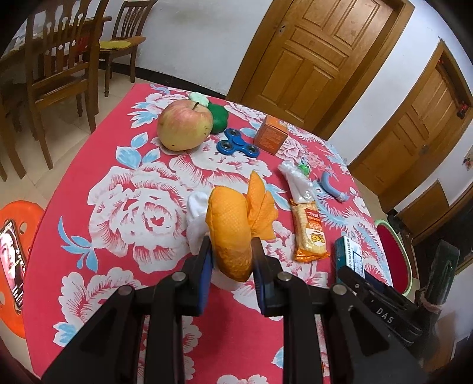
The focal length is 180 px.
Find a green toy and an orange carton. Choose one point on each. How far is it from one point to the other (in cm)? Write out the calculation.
Green toy: at (219, 117), depth ≈ 28.5 cm
Orange carton: at (270, 134), depth ≈ 28.7 cm
Offset in the image plane ≈ 9.1 cm
Depth offset = 28.7 − 28.5 = 0.2 cm
Total distance = √(offset in the image plane² + depth offset²) = √(9.1² + 0.2²) = 9.1 cm
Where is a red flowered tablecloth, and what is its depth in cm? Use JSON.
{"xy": [118, 207], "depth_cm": 16.2}
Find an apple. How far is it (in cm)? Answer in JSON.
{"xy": [185, 125], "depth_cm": 19.5}
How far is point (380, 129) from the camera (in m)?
1.152
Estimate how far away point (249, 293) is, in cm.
16.0
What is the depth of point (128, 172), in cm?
18.9
